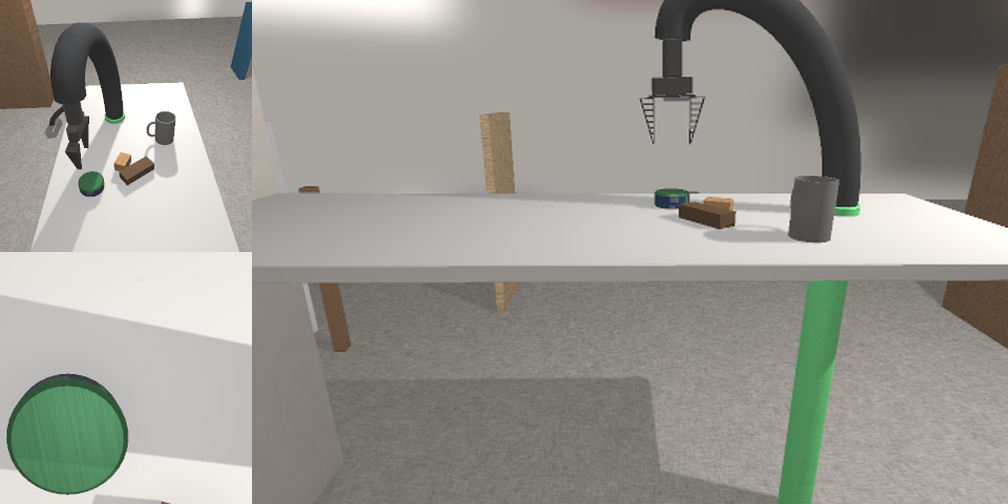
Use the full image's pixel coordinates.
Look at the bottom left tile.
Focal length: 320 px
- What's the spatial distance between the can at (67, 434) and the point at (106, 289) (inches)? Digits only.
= 4.2
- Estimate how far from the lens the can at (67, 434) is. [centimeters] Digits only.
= 21.0
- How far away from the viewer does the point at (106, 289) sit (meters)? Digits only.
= 0.235
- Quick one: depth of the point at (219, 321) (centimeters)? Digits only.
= 25.2
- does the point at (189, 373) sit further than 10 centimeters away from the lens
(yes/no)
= yes
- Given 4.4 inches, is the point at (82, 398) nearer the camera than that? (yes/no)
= no
